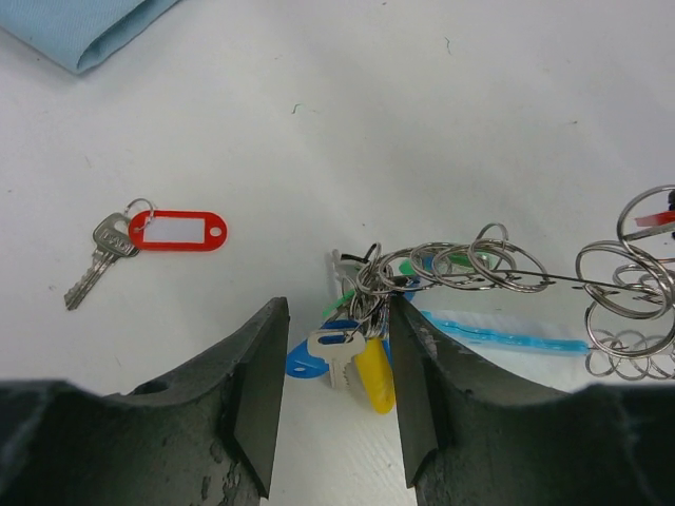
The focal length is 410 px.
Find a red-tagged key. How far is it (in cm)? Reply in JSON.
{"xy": [174, 231], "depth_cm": 21.3}
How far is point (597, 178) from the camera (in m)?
0.291
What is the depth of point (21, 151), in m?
0.213
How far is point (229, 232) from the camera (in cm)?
22.1
